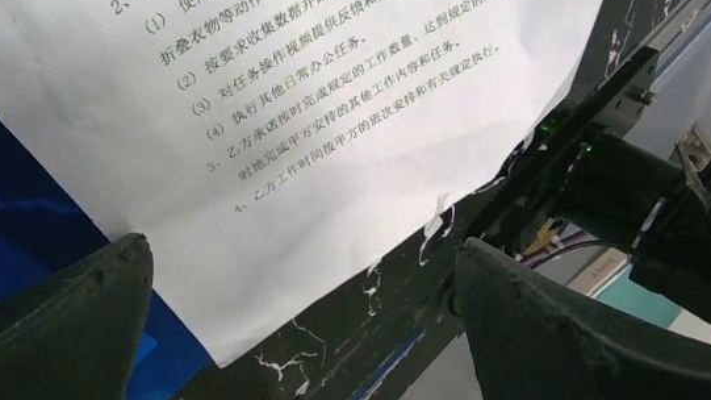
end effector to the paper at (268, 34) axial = 4.3 centimetres
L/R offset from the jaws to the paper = left: 0.9 centimetres
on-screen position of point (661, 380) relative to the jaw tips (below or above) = below
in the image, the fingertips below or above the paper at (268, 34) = below
